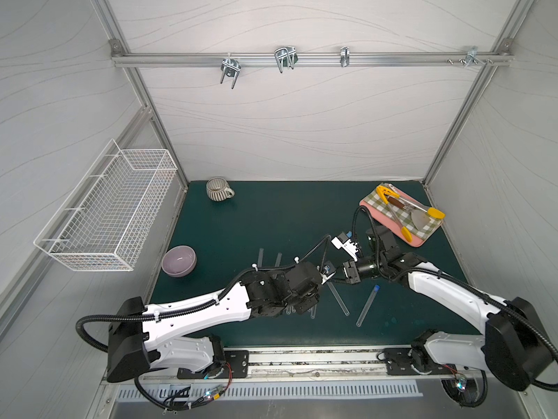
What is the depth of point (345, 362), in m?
0.77
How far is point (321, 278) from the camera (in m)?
0.57
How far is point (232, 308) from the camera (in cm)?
47.2
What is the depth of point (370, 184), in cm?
118.8
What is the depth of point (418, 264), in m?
0.60
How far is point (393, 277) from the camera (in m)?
0.62
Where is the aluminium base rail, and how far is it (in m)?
(265, 362), 0.761 m
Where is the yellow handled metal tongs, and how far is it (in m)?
(385, 193), 1.164 m
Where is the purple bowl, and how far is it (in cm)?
(180, 261), 93.8 cm
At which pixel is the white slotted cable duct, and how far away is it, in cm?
(407, 388), 71.7 cm
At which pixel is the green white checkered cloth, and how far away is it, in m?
(414, 218), 1.076 m
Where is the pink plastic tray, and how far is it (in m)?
(409, 196), 1.172 m
